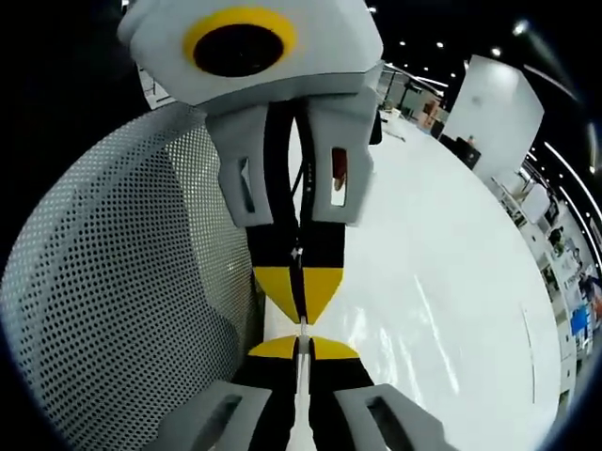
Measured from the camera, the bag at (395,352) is 16.1 centimeters away.
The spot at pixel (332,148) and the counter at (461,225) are 45.3 centimeters apart.
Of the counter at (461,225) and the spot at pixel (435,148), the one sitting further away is the spot at pixel (435,148).
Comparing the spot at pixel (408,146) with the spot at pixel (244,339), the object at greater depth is the spot at pixel (408,146).
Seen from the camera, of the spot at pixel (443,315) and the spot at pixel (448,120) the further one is the spot at pixel (448,120).
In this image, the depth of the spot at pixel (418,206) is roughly 34.9 centimeters.
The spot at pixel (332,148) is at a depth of 8.1 centimeters.
